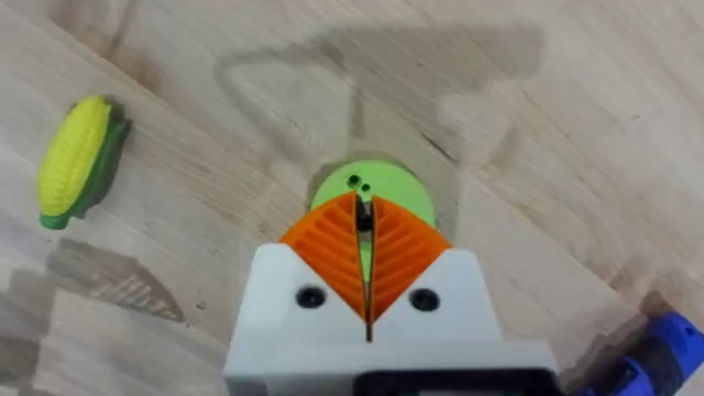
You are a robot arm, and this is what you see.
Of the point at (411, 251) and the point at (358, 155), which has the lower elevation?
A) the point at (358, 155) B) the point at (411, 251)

A) the point at (358, 155)

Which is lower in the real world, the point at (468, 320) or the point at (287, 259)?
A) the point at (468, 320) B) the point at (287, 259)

B) the point at (287, 259)

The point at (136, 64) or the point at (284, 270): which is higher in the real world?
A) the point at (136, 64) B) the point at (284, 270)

B) the point at (284, 270)

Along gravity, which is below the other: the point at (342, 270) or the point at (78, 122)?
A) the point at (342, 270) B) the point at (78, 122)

B) the point at (78, 122)

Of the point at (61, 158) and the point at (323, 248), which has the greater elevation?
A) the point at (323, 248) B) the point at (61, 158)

A) the point at (323, 248)

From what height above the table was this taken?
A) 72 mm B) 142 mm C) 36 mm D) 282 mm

D) 282 mm

